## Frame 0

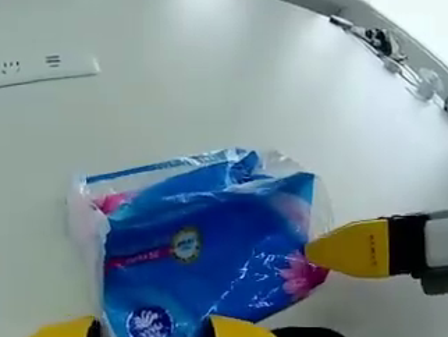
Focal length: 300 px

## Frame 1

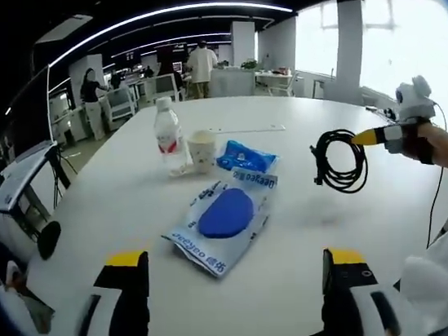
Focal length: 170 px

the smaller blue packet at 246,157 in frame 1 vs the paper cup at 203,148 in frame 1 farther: the smaller blue packet
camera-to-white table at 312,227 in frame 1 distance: 24.9 centimetres
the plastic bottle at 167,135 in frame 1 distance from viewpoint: 32.9 centimetres
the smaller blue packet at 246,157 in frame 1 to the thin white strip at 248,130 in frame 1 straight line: 20.4 centimetres
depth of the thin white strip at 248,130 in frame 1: 58.3 centimetres
